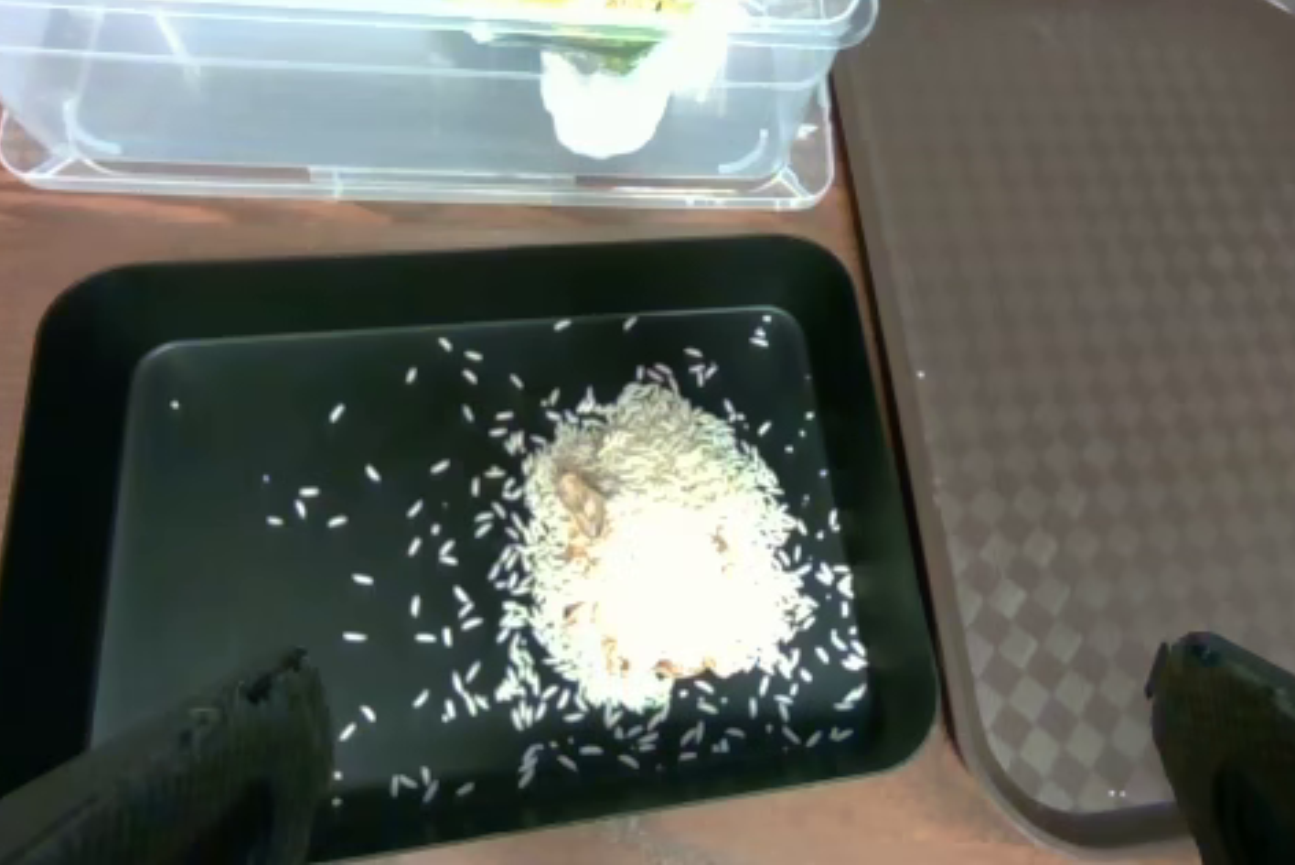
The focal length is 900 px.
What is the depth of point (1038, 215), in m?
0.403
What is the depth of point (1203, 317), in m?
0.395
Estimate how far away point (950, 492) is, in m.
0.344
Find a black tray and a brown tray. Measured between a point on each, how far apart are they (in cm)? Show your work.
Black tray: at (198, 361), depth ≈ 31.8 cm
Brown tray: at (1230, 427), depth ≈ 37.4 cm
Offset across the image ≈ 40.3 cm
Depth offset = 37.4 - 31.8 = 5.6 cm
Total distance = √(offset across the image² + depth offset²) = √(40.3² + 5.6²) = 40.7 cm
